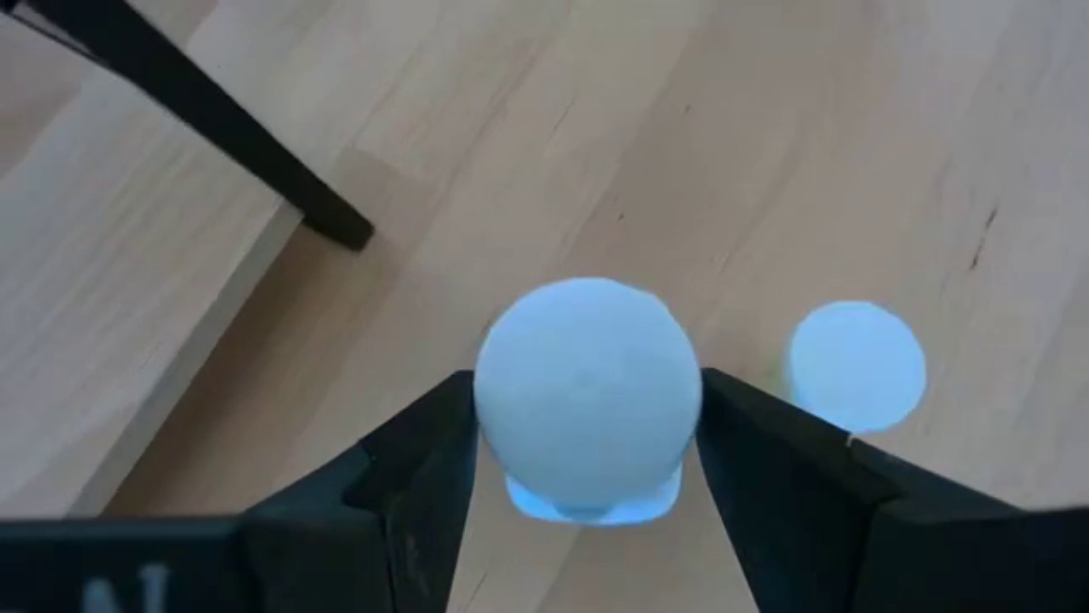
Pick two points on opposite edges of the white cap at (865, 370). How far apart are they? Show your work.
Real size ≈ 2.6 cm
Endpoints: (793, 334), (920, 398)
Size in pixels = sqrt((920 - 793)^2 + (398 - 334)^2) = 142 px
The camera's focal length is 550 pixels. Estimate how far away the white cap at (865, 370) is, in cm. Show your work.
Depth = focal length * real size / size in pixels = 550 * 2.6 / 142 = 10.1 cm
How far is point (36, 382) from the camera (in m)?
0.147
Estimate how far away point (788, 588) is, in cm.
7.7
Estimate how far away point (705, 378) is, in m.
0.106
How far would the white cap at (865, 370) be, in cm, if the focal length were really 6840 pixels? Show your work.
Depth = focal length * real size / size in pixels = 6840 * 2.6 / 142 = 125.2 cm
